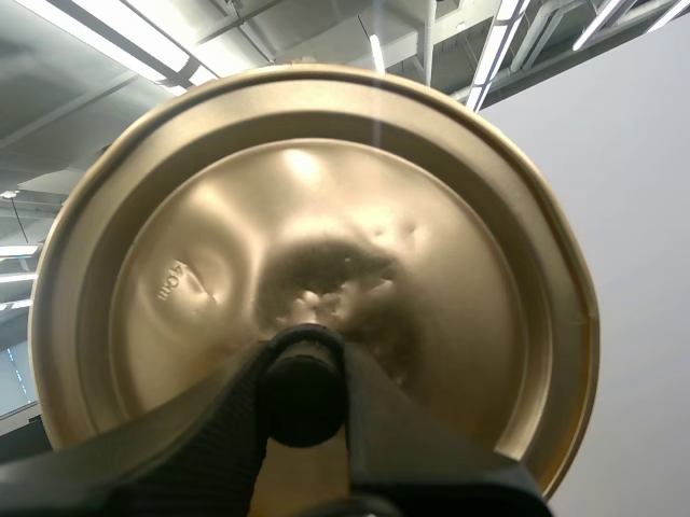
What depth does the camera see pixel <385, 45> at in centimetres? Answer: 373
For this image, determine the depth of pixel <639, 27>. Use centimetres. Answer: 403
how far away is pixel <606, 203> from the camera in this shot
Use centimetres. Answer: 44
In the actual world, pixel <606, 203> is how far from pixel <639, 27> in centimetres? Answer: 489
